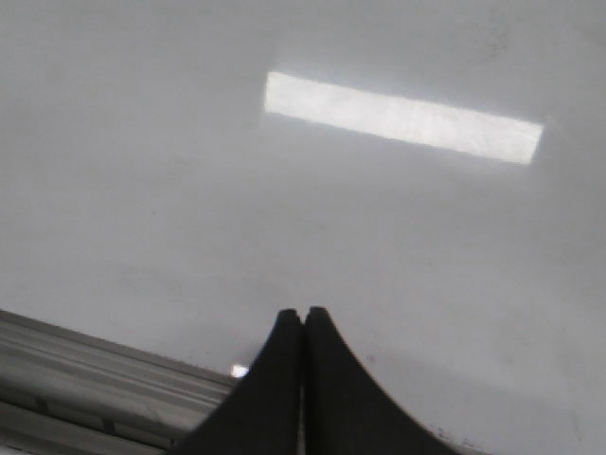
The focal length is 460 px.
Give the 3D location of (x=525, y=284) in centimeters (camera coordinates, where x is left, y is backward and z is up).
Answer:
(-7.5, -16.0, -2.3)

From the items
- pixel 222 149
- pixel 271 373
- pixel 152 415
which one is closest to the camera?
pixel 271 373

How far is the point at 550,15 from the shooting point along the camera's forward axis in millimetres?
175

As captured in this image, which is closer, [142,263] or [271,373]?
[271,373]

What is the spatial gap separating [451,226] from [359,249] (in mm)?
33

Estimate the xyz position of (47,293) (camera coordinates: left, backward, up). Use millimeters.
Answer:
(85, -153, -25)

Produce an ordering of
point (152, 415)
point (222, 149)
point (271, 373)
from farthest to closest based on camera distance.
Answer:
1. point (222, 149)
2. point (152, 415)
3. point (271, 373)

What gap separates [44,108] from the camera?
16.5 cm

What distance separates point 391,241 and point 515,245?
43 millimetres

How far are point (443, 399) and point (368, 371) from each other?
0.082 ft

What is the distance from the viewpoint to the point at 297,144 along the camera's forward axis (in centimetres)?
16.6

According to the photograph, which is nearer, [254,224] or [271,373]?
[271,373]

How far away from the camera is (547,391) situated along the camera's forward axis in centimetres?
15.3

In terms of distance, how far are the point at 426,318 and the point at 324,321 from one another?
62mm

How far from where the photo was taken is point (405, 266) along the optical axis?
0.525ft

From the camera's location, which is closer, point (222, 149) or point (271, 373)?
point (271, 373)

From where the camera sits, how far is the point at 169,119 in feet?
0.544

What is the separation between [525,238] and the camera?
0.163 meters

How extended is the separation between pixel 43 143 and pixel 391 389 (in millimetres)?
145

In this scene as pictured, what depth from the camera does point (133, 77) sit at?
0.551 ft

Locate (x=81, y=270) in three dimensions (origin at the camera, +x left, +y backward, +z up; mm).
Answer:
(75, -156, -18)

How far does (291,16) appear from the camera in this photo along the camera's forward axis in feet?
0.569

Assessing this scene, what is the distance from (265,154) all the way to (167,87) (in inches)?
1.70
